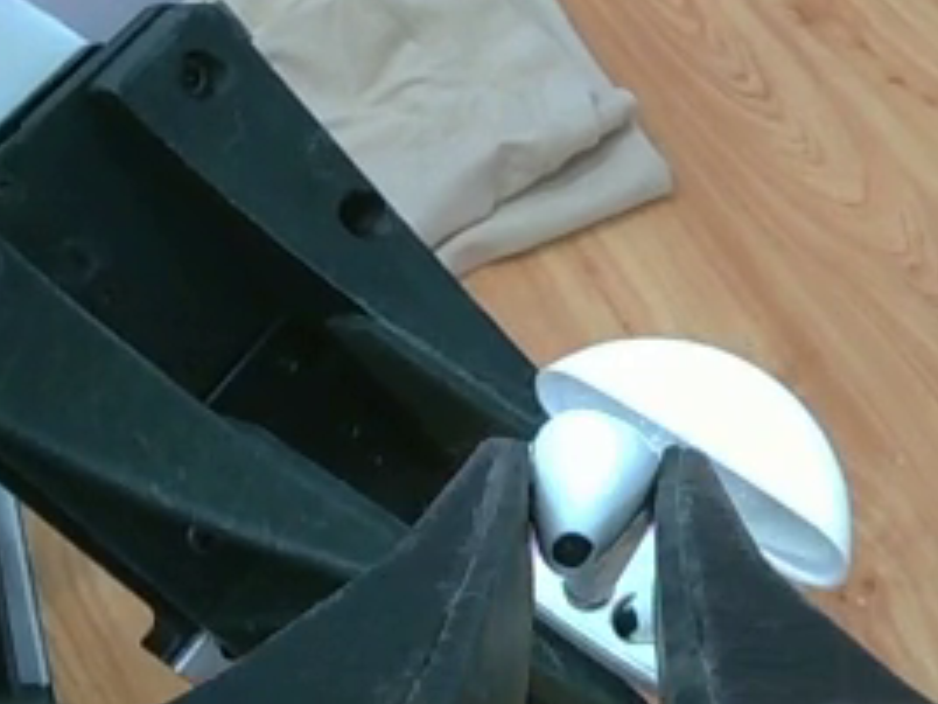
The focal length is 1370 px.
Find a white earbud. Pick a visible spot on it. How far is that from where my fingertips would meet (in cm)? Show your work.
Where the fingertips would meet: pixel (595, 482), depth ≈ 14.9 cm
White earbud: pixel (589, 460), depth ≈ 13.6 cm
Forward = object depth − fingertip depth = 13.6 − 14.9 = -1.3 cm
Right of the fingertips ≈ 0.0 cm
Down from the fingertips ≈ -0.4 cm
Straight-line distance = √(forward² + right² + down²) = √((-1.3)² + 0.0² + (-0.4)²) = 1.4 cm
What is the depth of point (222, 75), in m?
0.209
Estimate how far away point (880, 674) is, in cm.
8.5
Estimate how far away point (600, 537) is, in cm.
13.5
